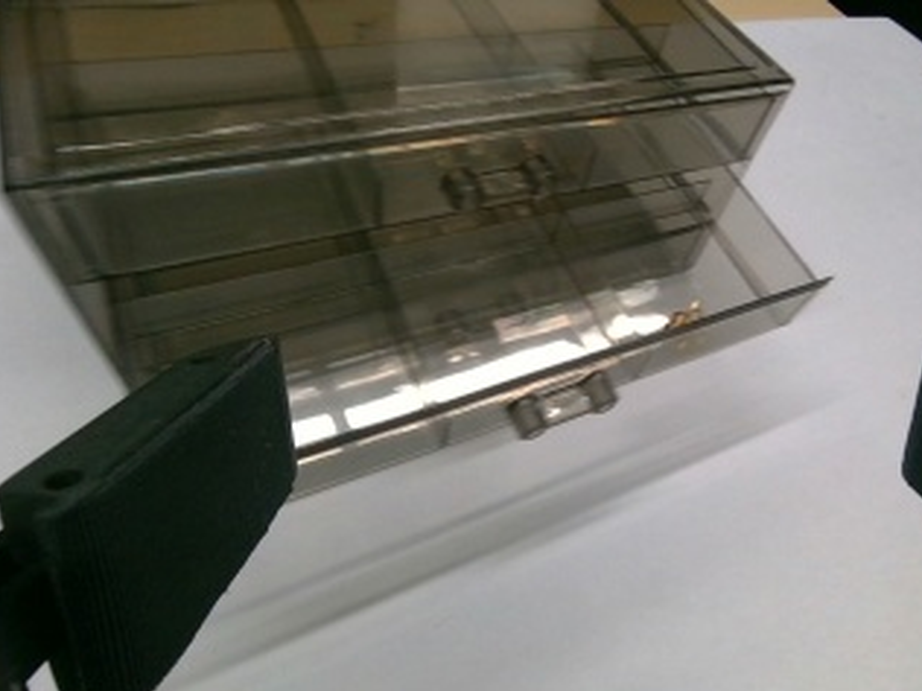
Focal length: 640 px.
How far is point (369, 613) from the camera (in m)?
0.19
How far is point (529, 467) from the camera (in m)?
0.23
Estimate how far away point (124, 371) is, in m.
0.17
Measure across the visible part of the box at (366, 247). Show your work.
Actual size: about 22.9 cm
Opposite edges: (39, 247), (789, 247)
Apparent size = 789 - 39 = 750 px
